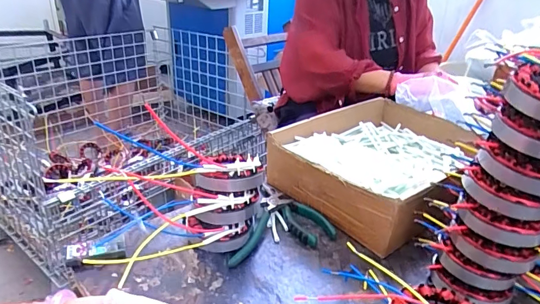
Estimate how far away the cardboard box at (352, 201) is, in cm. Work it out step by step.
Edges: (265, 134), (417, 235)
True size ≈ 30.9 cm
Size in pixels = sqrt((417 - 265)^2 + (235 - 134)^2) = 182 px
Focal length ≈ 410 px
Depth = focal length * true size / size in pixels = 410 * 30.9 / 182 = 69.6 cm
